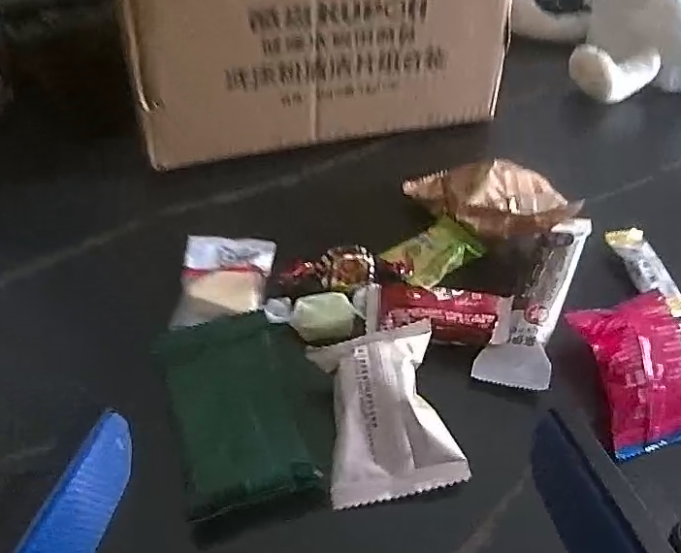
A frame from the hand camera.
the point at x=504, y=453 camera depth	22 centimetres
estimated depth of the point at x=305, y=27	30 centimetres
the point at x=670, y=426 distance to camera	22 centimetres
